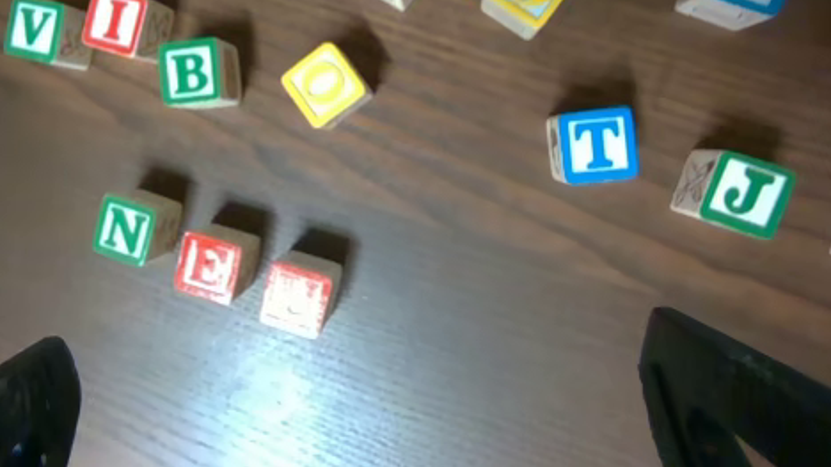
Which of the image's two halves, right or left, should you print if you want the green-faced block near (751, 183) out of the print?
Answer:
left
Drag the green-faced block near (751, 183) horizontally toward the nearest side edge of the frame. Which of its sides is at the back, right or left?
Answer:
left
